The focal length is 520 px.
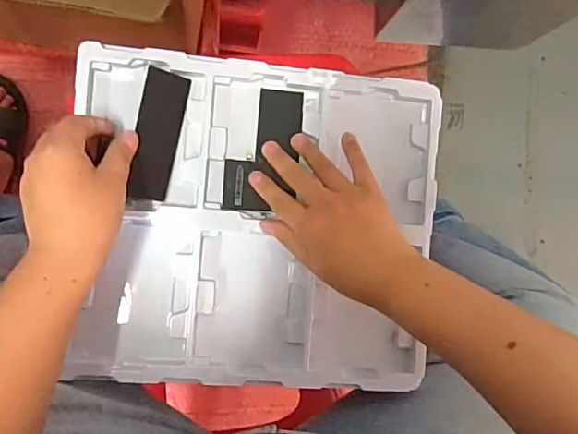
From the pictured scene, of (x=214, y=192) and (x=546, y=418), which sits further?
(x=214, y=192)

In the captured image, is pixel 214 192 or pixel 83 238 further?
pixel 214 192

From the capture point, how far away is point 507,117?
111.3 centimetres

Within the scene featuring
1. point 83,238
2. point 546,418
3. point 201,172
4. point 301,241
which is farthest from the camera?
point 201,172

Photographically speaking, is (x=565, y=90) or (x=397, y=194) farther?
(x=565, y=90)

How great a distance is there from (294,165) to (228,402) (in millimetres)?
650

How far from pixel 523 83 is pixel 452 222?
1.864ft

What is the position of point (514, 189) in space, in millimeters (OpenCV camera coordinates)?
(475, -57, 1100)

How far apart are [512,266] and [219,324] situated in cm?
36.8

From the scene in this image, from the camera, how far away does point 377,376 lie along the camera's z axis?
0.470 meters

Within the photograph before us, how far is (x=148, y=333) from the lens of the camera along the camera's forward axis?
44.6 cm

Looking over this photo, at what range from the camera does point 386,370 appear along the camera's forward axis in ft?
1.548

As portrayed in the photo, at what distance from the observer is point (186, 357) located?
44.5cm

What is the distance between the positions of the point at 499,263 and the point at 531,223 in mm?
519

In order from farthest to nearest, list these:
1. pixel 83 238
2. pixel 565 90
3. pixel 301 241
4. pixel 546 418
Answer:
pixel 565 90
pixel 301 241
pixel 83 238
pixel 546 418

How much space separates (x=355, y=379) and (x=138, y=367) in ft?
0.617

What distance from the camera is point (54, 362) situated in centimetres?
32.5

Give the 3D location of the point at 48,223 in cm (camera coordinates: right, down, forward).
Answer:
(-16.0, 0.5, 34.7)

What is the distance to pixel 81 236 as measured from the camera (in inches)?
13.62

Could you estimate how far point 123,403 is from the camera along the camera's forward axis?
45.2 cm

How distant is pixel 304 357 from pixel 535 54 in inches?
36.40

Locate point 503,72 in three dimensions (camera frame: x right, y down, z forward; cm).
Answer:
(46.2, -31.1, 112.6)

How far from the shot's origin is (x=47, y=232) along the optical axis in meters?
0.346
